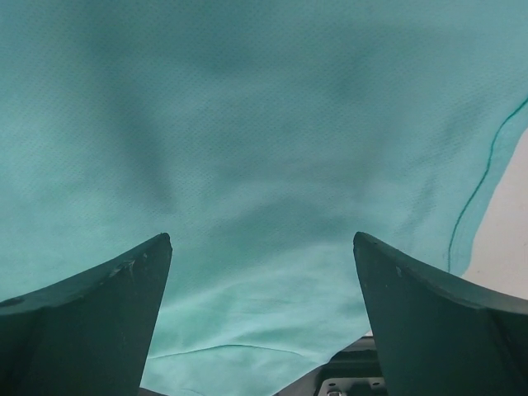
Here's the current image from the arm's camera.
Along the tool's pointing axis, how far past the tip is the teal cloth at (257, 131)? In mm, please. Roughly is fine. 25
